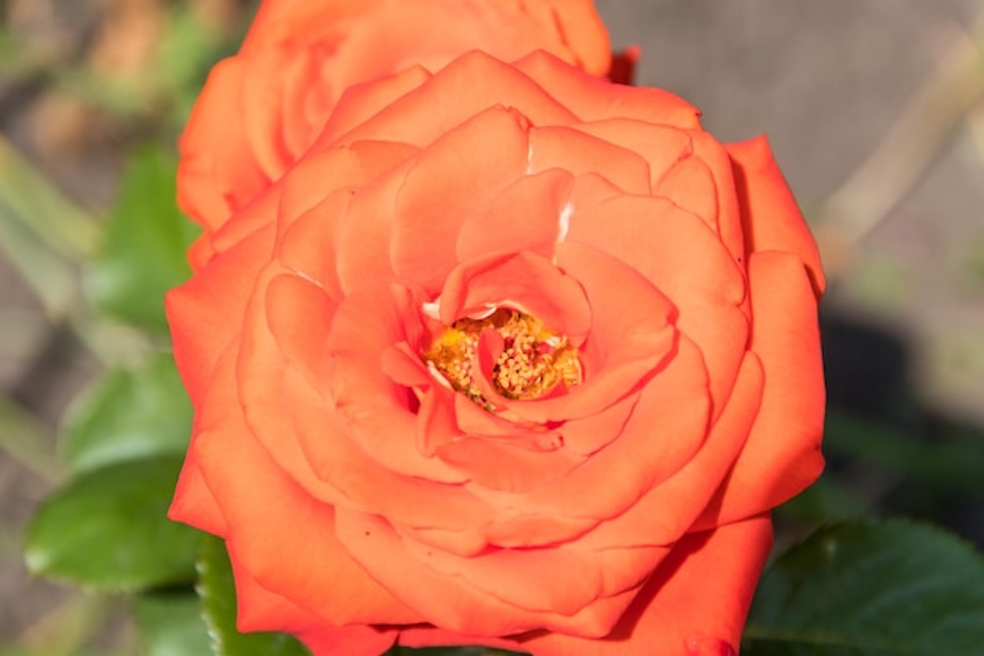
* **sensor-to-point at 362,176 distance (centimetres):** 22
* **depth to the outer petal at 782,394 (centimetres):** 21
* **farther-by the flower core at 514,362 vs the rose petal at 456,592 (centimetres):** 4
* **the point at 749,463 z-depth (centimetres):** 21
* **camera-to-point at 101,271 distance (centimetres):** 33
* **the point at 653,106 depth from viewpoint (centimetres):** 22
